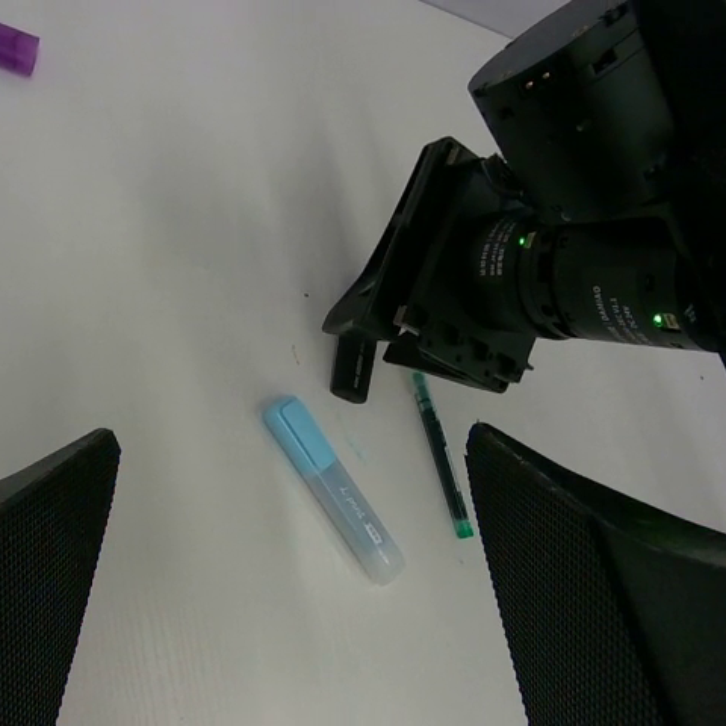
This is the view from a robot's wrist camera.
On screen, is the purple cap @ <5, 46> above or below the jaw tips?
The purple cap @ <5, 46> appears above the jaw tips in the camera image.
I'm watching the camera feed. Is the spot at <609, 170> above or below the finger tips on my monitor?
The spot at <609, 170> appears above the finger tips in the photo.
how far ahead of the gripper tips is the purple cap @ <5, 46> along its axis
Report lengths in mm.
For the fingertips to be even with the purple cap @ <5, 46>, the arm must advance 271 millimeters.
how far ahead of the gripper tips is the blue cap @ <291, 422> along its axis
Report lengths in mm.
For the fingertips to be even with the blue cap @ <291, 422>, the arm must advance 105 millimeters.
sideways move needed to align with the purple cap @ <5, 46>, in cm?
The sideways correction needed to align the end effector with the purple cap @ <5, 46> is 16.1 centimeters left.
